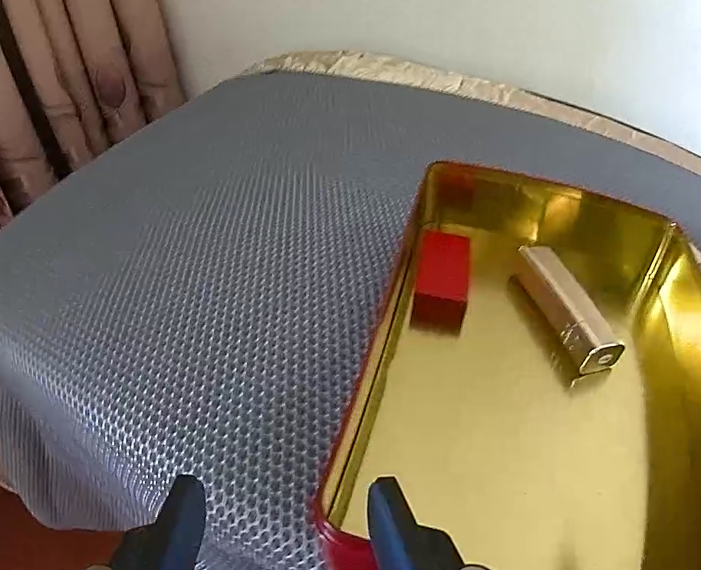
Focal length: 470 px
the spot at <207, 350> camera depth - 24.6 cm
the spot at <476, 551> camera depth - 17.2 cm
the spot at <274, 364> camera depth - 24.1 cm
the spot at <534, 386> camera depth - 23.1 cm
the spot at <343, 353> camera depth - 24.7 cm
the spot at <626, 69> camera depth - 49.2 cm
